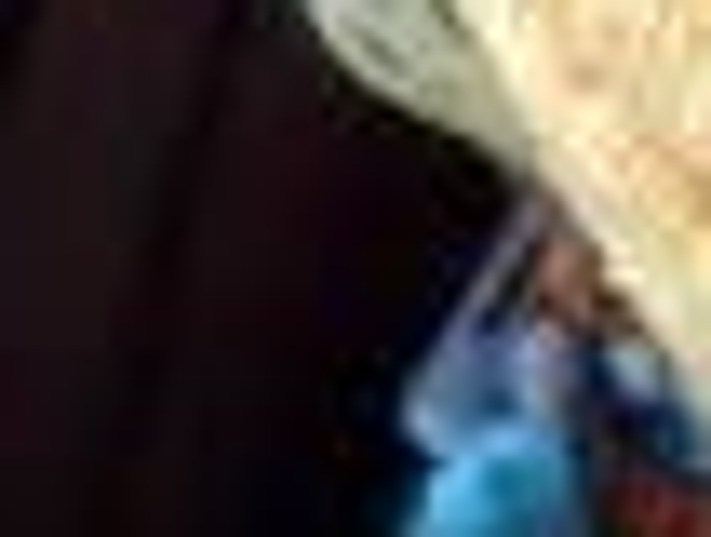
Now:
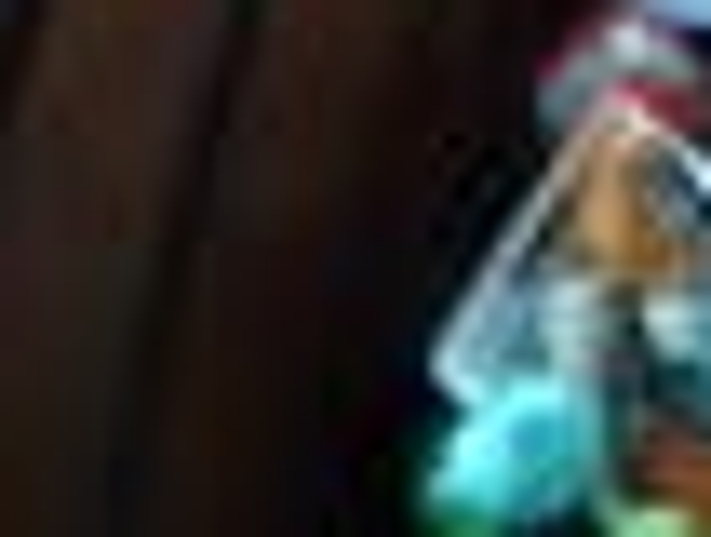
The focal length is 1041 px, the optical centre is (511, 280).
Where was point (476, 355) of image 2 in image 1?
[444, 407]
